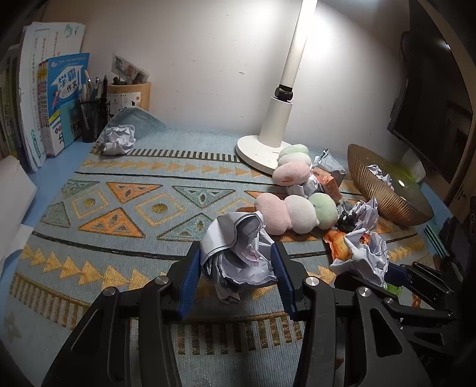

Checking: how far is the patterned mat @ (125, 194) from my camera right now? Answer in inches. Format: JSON {"result_in": 8}
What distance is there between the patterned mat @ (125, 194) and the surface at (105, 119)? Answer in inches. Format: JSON {"result_in": 9}
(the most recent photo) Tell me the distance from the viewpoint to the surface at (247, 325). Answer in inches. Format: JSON {"result_in": 5}
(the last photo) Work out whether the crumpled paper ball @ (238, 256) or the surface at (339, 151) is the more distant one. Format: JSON {"result": "surface at (339, 151)"}
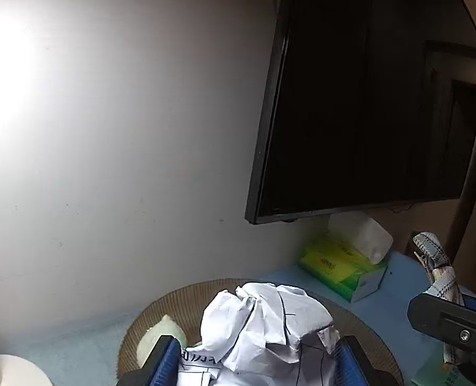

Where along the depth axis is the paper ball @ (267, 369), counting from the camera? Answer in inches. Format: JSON {"result_in": 3}
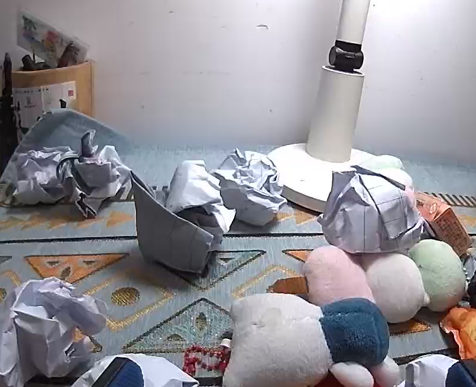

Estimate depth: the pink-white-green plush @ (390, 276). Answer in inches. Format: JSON {"result_in": 8}
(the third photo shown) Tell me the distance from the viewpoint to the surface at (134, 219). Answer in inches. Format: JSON {"result_in": 12}
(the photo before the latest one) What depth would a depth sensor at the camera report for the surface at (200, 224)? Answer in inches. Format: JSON {"result_in": 17}
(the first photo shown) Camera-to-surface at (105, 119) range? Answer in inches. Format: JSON {"result_in": 12}
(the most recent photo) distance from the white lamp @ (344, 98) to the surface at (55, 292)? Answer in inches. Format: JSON {"result_in": 12}
